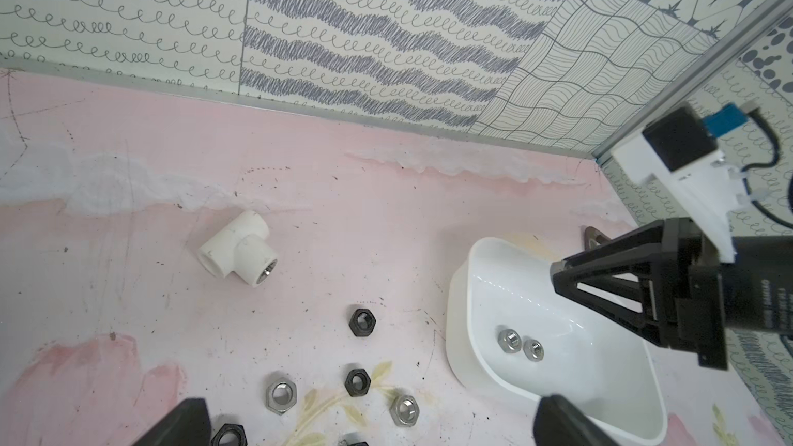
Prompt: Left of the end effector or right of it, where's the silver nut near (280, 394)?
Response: Left

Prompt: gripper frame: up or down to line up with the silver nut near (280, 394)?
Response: Down

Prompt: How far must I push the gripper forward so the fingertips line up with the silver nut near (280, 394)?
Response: 13.7 centimetres

